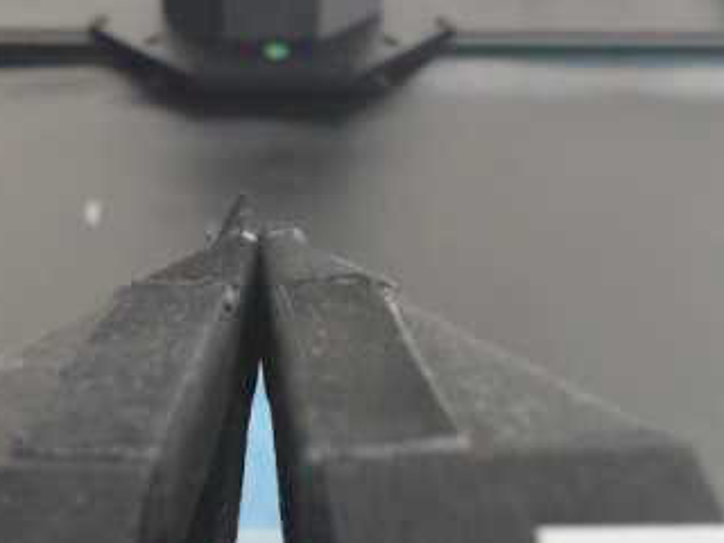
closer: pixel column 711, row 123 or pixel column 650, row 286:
Pixel column 650, row 286.
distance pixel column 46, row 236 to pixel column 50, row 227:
0.8 cm.
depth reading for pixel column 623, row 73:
71.9 cm.
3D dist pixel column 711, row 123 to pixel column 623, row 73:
6.1 cm.
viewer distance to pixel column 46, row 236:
57.1 cm.
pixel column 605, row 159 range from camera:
64.3 cm.
